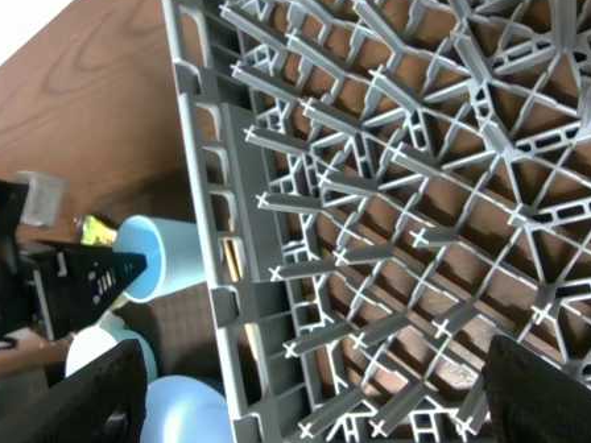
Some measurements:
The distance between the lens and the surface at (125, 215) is 54.3 cm.
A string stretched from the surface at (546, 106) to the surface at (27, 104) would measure 73.6 cm.
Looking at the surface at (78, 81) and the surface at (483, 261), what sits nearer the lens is the surface at (483, 261).
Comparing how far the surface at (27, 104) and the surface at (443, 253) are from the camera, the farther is the surface at (27, 104).
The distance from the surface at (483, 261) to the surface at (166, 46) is 43.0 cm.
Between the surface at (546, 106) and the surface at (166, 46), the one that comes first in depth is the surface at (546, 106).
